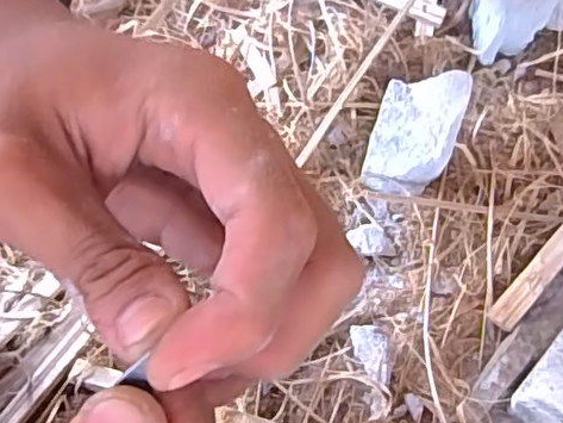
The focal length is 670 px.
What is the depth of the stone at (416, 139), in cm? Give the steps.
Edge pixels: (445, 71), (404, 194)
Real size ≈ 11.8 cm
Size in pixels = √((445 - 404)² + (194 - 71)²) = 130 px
Distance = focal length · real size / size in pixels = 670 · 11.8 / 130 = 60.8 cm
